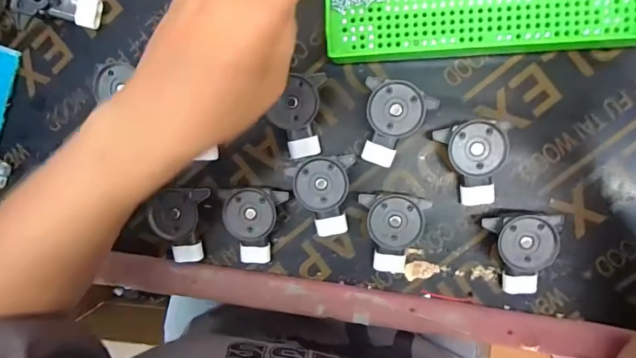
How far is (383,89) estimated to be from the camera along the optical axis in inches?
12.42

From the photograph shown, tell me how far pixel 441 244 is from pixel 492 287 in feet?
0.181

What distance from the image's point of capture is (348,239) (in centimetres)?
35.6

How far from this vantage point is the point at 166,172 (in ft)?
0.701

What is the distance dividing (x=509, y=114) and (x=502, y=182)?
5.5 cm

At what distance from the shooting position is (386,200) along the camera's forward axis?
0.323 m

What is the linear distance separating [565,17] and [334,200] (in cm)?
22.4

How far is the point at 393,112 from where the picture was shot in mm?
317

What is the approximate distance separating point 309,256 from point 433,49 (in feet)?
0.654

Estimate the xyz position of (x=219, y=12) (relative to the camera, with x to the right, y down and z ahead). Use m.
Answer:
(-0.048, -0.082, 0.203)

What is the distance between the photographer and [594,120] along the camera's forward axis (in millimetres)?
326

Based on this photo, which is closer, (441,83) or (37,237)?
(37,237)

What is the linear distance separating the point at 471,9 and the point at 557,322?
261 mm

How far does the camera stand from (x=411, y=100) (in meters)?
0.315

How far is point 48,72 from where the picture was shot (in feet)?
1.229

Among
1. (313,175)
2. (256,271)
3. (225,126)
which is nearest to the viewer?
(225,126)

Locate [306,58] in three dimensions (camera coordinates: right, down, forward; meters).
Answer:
(-0.009, -0.102, 0.349)

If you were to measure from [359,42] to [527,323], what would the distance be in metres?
0.267

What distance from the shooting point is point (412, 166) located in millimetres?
346

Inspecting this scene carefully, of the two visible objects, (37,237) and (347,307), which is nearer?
(37,237)

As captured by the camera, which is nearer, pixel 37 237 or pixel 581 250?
pixel 37 237

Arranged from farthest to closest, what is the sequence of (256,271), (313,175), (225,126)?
(256,271) > (313,175) > (225,126)

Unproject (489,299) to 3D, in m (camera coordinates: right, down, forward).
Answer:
(0.144, 0.102, 0.347)
